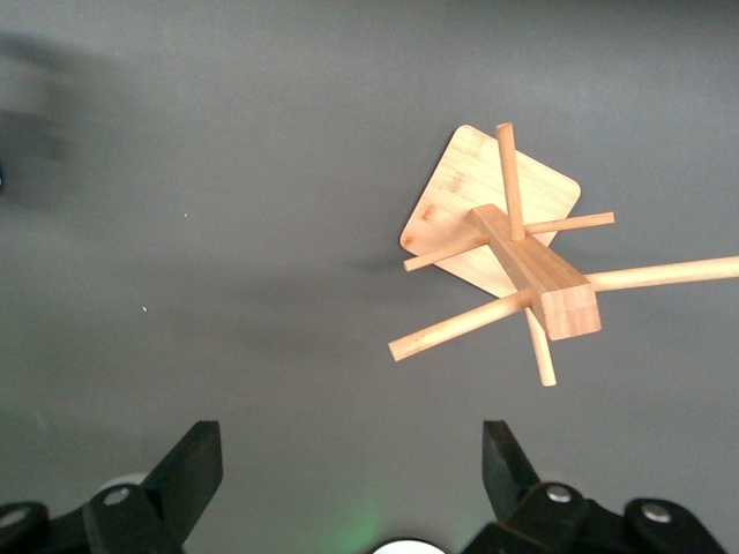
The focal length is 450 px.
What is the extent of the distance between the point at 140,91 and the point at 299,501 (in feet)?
1.992

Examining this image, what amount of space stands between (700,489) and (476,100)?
1.949ft

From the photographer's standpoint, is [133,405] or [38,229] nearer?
[38,229]

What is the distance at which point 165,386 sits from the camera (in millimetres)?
645

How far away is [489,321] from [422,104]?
13.99 inches

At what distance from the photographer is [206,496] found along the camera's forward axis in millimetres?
137

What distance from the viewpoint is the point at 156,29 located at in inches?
20.62

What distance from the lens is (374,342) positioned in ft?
1.949

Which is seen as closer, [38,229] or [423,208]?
[423,208]

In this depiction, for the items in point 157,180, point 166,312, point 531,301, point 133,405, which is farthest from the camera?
point 133,405

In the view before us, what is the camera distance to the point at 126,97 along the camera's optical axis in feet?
1.796

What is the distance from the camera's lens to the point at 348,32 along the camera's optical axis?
1.651 feet

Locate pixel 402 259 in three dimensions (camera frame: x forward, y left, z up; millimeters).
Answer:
(562, -37, 25)

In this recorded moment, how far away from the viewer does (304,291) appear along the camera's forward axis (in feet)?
1.924

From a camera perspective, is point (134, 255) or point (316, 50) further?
point (134, 255)

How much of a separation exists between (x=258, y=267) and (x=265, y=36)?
27.6 centimetres

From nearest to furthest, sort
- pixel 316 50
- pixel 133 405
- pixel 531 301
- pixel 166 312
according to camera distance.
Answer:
1. pixel 531 301
2. pixel 316 50
3. pixel 166 312
4. pixel 133 405

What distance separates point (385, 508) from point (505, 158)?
1.850 feet

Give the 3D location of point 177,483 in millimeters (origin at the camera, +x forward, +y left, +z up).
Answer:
(119, 52, -55)

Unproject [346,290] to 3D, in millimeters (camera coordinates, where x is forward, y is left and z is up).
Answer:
(580, 33, -15)

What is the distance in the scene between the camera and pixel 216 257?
0.588 metres

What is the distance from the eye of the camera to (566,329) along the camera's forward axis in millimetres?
213

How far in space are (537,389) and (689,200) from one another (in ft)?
0.949
